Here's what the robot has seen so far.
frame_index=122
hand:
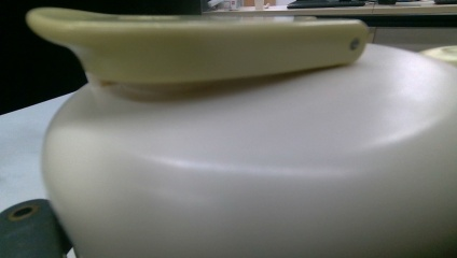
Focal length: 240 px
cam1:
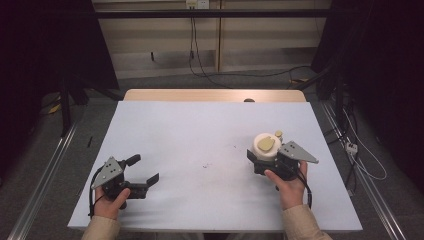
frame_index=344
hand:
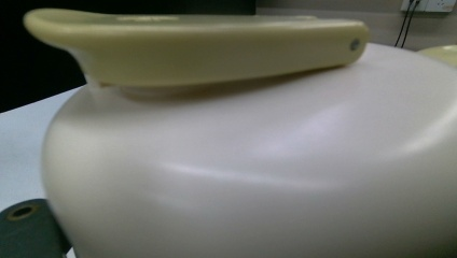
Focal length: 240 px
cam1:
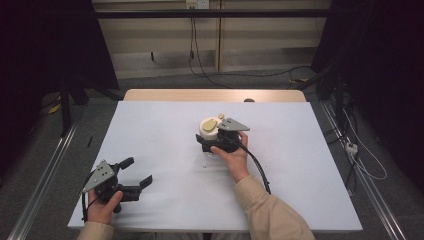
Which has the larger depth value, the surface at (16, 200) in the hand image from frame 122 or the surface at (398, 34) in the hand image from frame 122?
the surface at (398, 34) in the hand image from frame 122
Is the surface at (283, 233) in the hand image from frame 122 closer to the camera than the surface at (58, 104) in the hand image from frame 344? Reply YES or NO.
YES
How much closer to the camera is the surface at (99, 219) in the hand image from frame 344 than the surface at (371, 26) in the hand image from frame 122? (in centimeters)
112.8 centimeters
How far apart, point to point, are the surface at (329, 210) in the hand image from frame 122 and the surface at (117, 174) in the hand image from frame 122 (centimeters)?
approximately 4.2 centimeters
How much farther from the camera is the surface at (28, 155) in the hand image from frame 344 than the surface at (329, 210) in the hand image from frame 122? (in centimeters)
19.0 centimeters
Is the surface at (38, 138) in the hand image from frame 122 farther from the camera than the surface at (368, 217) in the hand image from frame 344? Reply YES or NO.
YES
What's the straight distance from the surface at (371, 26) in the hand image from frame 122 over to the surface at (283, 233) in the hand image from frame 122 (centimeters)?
approximately 144.3 centimeters
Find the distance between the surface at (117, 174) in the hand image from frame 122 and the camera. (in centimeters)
approximately 4.8 centimeters
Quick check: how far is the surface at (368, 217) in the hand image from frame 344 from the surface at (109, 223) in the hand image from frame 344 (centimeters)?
approximately 4.9 centimeters
